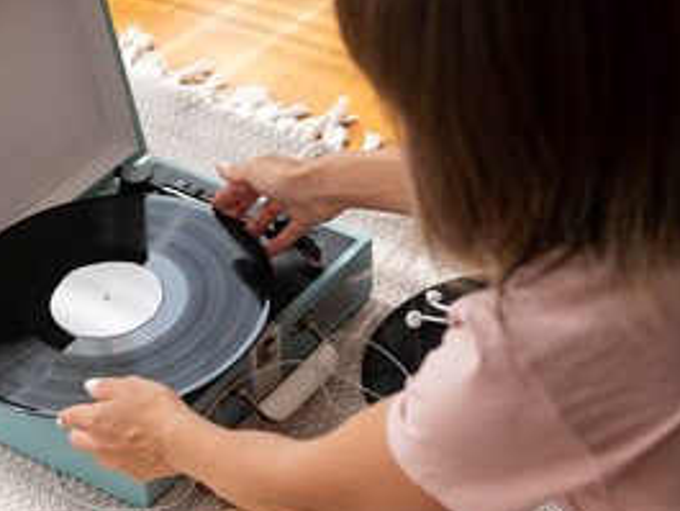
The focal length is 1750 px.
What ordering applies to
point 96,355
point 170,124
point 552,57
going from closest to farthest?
point 552,57
point 96,355
point 170,124

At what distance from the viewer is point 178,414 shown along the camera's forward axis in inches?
54.3

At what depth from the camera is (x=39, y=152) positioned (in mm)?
1763

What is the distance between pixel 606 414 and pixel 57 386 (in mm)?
740

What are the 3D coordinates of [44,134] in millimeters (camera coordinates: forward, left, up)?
(1762, 294, 120)

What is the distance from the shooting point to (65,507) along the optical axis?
163 centimetres

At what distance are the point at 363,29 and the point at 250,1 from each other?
1439mm

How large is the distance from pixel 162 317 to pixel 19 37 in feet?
1.04

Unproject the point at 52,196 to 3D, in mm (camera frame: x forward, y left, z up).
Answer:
(1782, 290, 59)

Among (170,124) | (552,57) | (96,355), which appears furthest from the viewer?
(170,124)

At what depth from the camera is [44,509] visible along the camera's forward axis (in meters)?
1.63

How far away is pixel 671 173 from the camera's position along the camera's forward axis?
2.93 ft

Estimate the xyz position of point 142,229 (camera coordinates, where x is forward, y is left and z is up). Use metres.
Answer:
(1.68, 0.19, 0.02)

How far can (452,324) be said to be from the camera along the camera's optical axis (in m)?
1.00

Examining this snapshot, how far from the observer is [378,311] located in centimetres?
182

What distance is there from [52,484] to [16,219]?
275 millimetres

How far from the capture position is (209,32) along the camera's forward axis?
227 cm

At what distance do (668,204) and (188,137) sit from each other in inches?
48.8

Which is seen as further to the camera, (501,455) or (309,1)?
(309,1)

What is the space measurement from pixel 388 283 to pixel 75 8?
43cm

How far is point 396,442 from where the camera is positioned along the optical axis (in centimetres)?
102

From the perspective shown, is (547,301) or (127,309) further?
(127,309)
